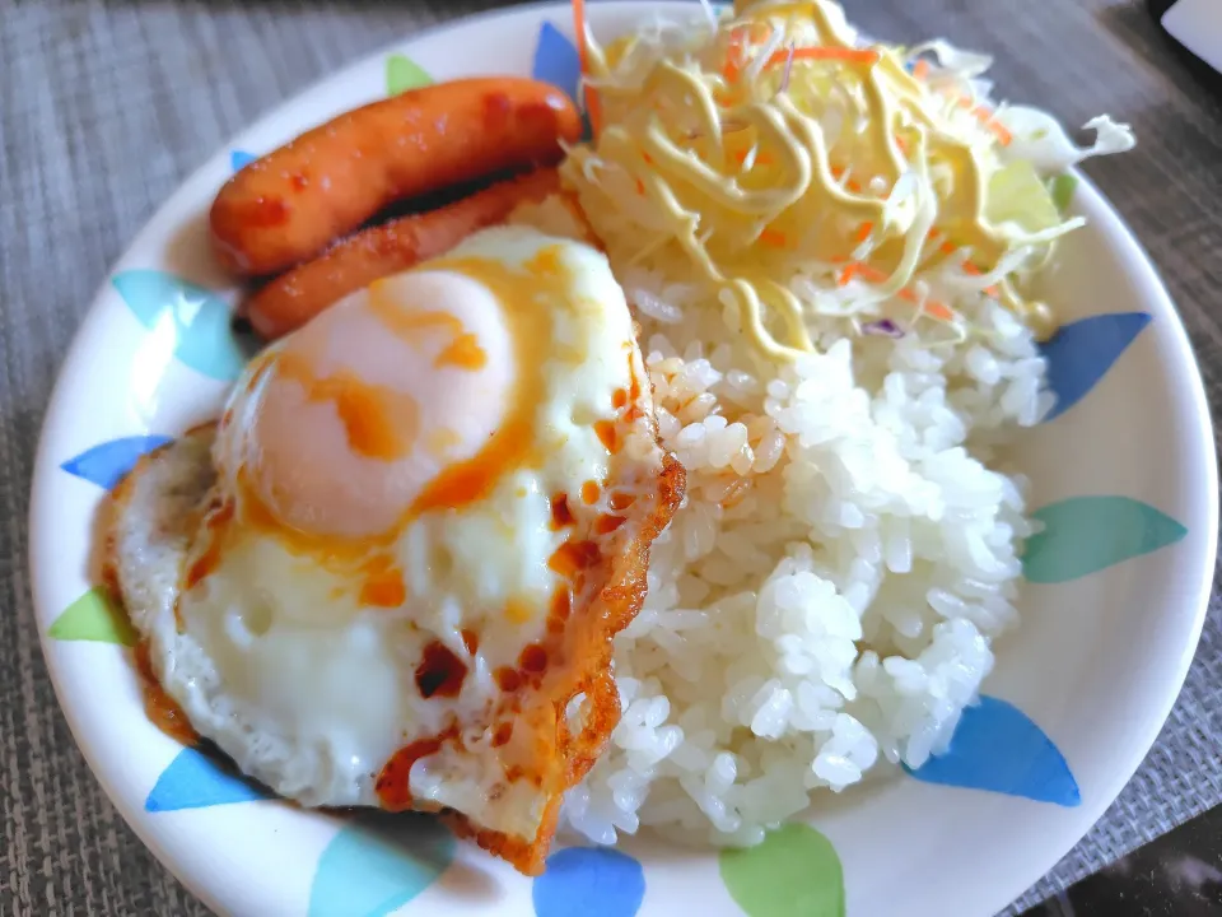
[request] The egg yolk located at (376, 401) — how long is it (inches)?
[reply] About 2.1 inches, I think.
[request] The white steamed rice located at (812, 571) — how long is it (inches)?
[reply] About 4.5 inches, I think.
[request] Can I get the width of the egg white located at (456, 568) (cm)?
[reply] Close to 9.6 centimetres.
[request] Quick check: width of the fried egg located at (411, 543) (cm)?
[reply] Something like 10.5 centimetres.
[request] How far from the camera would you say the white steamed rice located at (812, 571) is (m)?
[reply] Close to 0.229 metres.
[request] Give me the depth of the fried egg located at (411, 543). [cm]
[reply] Somewhere near 20.8 centimetres.
